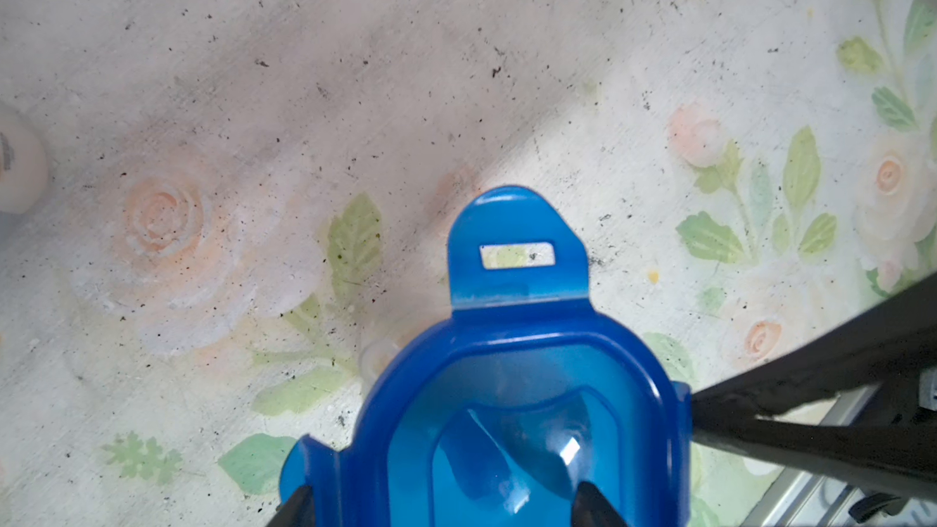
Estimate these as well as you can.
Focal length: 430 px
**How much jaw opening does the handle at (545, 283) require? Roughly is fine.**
3 centimetres

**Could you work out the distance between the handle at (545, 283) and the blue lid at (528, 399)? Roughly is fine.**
3 centimetres

